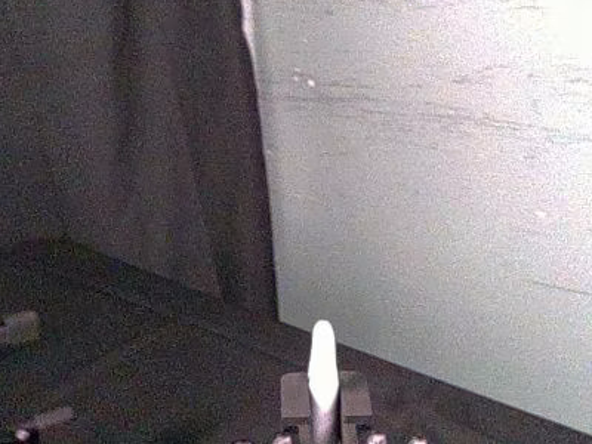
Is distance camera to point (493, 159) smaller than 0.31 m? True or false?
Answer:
false
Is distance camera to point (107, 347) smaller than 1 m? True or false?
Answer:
true
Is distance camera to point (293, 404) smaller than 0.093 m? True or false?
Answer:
false
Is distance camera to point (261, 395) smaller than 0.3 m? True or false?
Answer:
false
